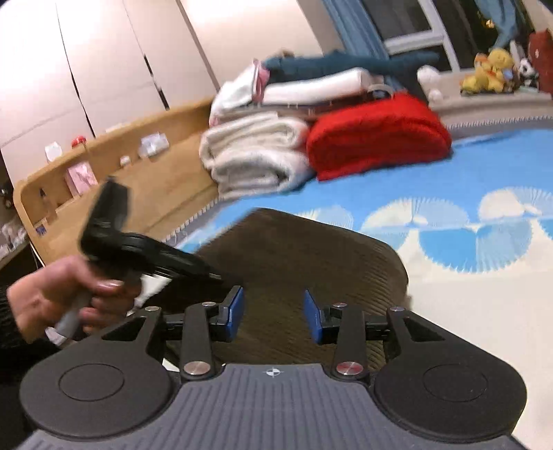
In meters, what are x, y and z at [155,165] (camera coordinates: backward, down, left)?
(-1.137, -0.323, 0.581)

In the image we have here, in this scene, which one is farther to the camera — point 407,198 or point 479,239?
point 407,198

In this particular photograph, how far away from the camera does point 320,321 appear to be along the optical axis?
0.093 metres

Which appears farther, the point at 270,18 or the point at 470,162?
the point at 270,18

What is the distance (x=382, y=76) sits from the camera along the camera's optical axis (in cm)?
87.5

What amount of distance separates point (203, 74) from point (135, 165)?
890 millimetres

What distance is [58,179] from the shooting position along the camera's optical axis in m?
0.798

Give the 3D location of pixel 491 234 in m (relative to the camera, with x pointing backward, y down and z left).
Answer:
(-0.375, 0.003, -0.420)

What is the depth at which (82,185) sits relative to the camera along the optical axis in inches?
34.97

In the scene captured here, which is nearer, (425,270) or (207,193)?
(425,270)

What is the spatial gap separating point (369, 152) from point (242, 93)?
2.178 feet

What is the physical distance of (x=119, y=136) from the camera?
39.57 inches

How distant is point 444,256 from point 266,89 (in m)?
1.039

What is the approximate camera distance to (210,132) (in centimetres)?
123.8

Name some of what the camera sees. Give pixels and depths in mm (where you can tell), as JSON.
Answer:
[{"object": "brown corduroy pants", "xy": [294, 262]}, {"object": "folded red blanket", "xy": [376, 138], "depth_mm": 820}]

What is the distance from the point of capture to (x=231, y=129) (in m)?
1.170

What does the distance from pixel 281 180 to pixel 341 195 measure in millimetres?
341

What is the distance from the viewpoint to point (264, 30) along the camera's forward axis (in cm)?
120.9
